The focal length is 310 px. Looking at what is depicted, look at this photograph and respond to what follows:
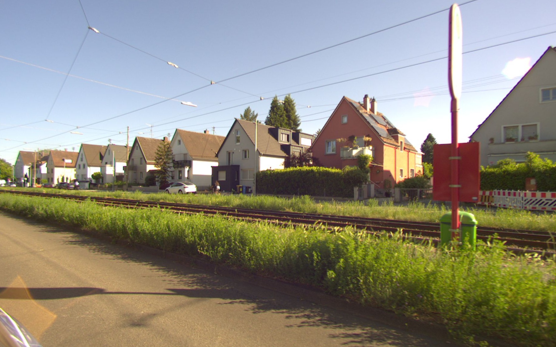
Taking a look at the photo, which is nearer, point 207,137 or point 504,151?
point 504,151

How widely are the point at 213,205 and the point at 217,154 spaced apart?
36663 millimetres

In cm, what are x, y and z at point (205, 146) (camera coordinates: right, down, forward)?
(-1272, -468, 5479)

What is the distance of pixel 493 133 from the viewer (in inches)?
986

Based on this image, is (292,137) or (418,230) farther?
(292,137)

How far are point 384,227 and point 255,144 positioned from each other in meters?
25.2

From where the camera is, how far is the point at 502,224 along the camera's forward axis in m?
10.2

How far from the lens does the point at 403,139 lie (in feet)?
114

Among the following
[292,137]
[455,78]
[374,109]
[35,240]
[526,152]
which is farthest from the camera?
[292,137]

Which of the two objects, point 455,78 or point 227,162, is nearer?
point 455,78

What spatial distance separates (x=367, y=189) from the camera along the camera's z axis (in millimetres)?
27719

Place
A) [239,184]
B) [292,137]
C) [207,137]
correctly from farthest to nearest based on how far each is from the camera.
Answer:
[207,137] > [292,137] > [239,184]

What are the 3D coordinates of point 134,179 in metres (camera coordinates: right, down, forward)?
(-28.99, 1.29, 62.40)

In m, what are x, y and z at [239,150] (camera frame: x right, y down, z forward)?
(-5.27, -3.14, 43.07)

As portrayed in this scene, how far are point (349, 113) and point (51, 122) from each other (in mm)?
25949

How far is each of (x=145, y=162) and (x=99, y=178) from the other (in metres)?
15.9

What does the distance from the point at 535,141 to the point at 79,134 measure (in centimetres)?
5502

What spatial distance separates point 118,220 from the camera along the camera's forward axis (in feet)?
24.7

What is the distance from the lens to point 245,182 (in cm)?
4220

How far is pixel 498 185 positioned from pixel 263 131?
31351mm

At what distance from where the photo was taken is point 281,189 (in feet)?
99.8

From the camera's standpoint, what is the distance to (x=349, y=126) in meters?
32.9

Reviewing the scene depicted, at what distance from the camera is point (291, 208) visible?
16.1 metres
